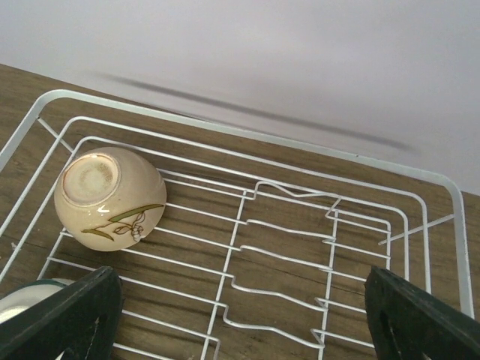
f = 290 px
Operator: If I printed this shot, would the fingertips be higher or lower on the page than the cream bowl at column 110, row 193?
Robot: The fingertips are lower in the shot.
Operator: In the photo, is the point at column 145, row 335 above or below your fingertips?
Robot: In the photo, the point at column 145, row 335 is below the fingertips.
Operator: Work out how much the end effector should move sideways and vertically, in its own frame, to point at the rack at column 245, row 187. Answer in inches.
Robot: In gripper coordinates, pointing the fingers straight at the rack at column 245, row 187 calls for a shift of 0.2 inches right and 3.8 inches down.
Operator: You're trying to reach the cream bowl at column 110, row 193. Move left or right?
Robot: Compared with the jaws, the cream bowl at column 110, row 193 is off to the left.
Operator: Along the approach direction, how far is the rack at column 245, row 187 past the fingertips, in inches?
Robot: Depth-wise, along the approach, the rack at column 245, row 187 lies in front of the fingers by 10.3 inches.
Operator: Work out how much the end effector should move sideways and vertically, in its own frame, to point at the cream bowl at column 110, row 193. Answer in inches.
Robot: The in-plane displacement from the gripper axis to the cream bowl at column 110, row 193 amounts to 5.0 inches left and 2.3 inches down.
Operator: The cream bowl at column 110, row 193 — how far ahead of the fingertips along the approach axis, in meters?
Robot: Moving straight along its axis, the tool tip reaches the level of the cream bowl at column 110, row 193 after 0.176 meters.
